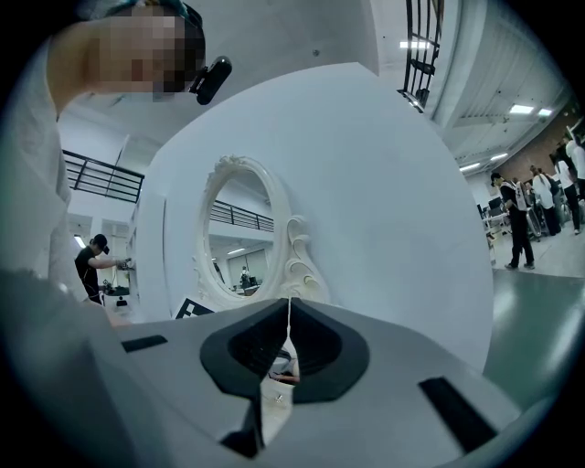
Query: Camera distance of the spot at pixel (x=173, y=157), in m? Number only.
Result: 1.188
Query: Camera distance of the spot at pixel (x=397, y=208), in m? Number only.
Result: 0.348
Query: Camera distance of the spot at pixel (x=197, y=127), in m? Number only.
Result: 1.020
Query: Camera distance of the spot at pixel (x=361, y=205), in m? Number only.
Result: 0.387
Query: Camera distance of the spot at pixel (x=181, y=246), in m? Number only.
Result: 0.792
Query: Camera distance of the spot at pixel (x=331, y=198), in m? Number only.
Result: 0.422
